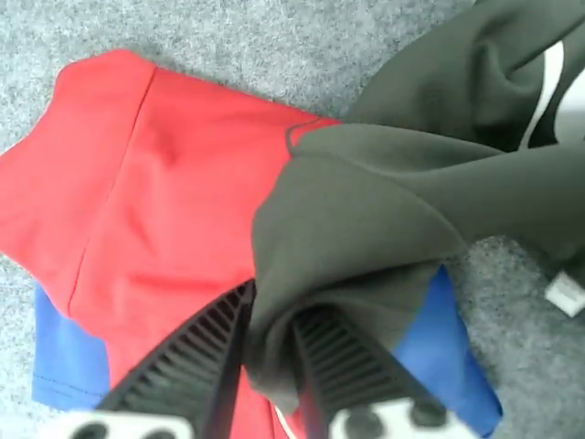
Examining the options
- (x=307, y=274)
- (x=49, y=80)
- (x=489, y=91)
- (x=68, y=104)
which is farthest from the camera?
(x=49, y=80)

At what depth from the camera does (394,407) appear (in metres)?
0.077

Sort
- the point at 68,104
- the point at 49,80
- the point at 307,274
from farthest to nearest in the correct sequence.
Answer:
the point at 49,80, the point at 68,104, the point at 307,274

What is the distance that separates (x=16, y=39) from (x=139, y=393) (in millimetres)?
212

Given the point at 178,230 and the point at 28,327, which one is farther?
the point at 28,327

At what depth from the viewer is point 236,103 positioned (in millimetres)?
188

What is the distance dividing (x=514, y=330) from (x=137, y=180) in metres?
0.190

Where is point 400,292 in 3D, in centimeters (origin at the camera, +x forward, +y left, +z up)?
(12.0, -3.2, -2.1)

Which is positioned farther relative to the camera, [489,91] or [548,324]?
[548,324]

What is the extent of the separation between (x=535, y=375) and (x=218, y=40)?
0.226 metres

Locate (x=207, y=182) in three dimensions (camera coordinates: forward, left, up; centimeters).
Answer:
(16.5, 3.3, 1.5)

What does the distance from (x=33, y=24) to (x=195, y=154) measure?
0.124m

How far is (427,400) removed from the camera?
0.080 meters

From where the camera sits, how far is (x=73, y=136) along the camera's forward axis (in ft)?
0.611

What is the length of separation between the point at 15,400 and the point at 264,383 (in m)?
0.197

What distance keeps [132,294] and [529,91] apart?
6.85 inches

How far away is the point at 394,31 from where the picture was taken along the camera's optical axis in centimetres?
19.1

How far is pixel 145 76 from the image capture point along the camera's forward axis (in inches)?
7.39

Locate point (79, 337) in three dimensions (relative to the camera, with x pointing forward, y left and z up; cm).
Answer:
(22.2, 11.3, -6.3)

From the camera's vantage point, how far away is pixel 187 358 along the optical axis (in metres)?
0.094

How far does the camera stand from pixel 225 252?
0.540ft

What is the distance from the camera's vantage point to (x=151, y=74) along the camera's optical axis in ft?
0.618

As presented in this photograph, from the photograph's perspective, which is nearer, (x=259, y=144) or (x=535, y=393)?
(x=259, y=144)
